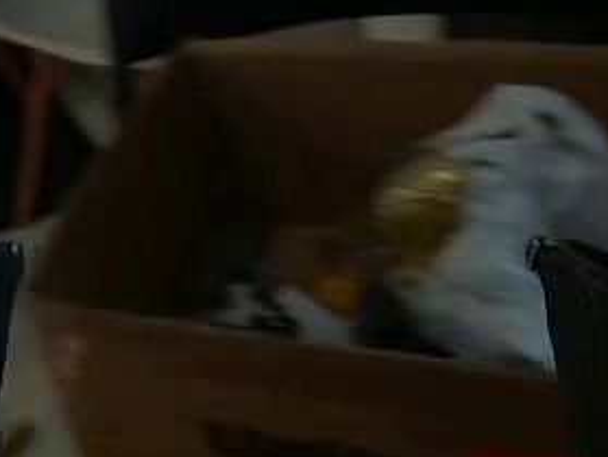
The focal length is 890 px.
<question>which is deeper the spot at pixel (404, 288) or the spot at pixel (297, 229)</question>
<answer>It would be the spot at pixel (297, 229).</answer>
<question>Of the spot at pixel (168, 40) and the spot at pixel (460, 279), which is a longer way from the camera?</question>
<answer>The spot at pixel (168, 40) sits farther back.</answer>
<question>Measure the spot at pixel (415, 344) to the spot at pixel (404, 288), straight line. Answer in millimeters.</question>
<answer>31 mm or so.</answer>
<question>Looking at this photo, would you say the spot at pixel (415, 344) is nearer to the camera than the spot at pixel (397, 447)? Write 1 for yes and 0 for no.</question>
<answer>0</answer>
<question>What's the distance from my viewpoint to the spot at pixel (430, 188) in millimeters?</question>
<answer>The depth is 509 mm.</answer>
